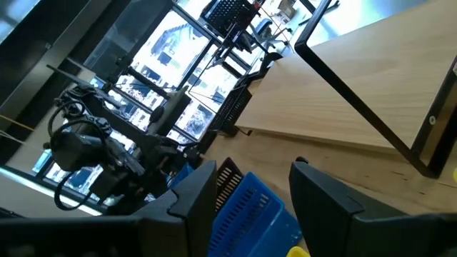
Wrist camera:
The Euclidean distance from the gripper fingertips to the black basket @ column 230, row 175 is 34.3 cm.
